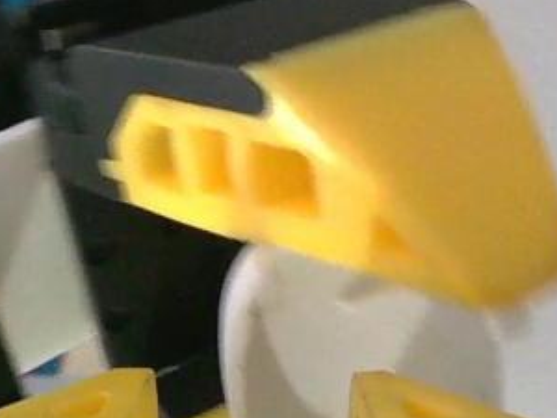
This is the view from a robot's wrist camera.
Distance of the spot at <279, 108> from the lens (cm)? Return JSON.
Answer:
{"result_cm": 8}
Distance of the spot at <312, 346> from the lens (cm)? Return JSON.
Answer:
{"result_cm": 10}
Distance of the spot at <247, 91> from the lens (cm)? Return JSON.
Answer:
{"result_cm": 8}
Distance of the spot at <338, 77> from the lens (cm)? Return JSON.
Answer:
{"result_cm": 8}
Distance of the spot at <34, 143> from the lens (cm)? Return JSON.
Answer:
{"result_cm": 14}
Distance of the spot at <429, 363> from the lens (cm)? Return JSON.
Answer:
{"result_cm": 11}
